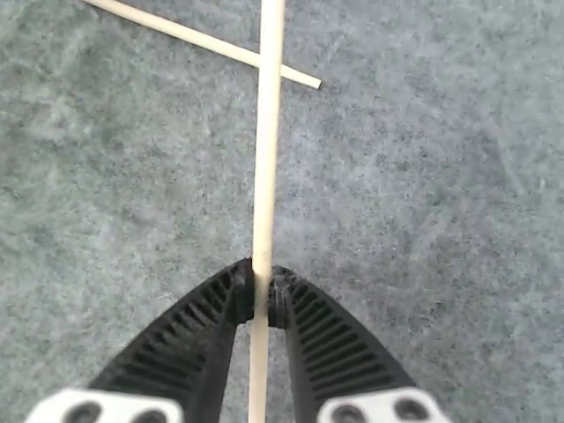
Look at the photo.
The depth of the surface at (523, 289) is 16.4 centimetres.
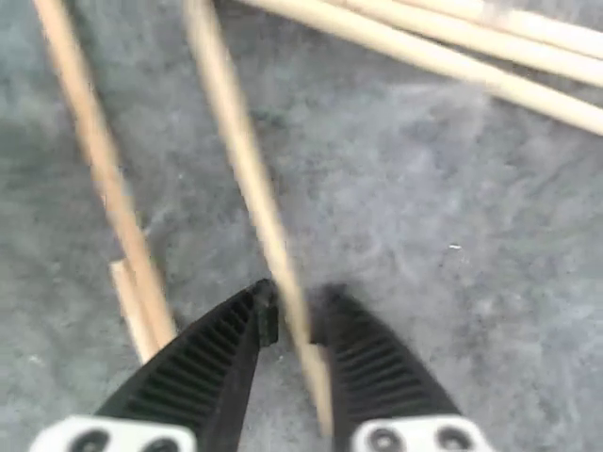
The depth of the surface at (369, 189) is 11.6 centimetres.
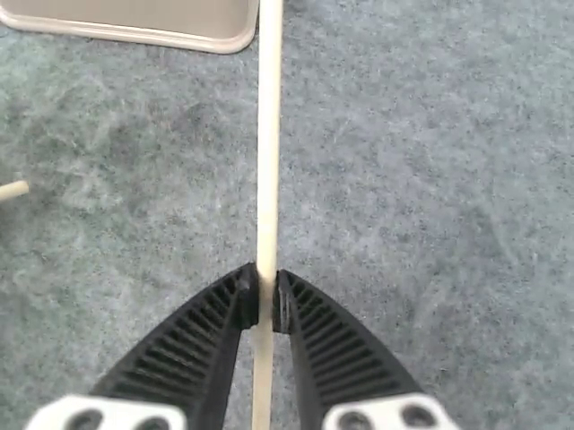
The depth of the surface at (73, 345) is 15.9 centimetres.
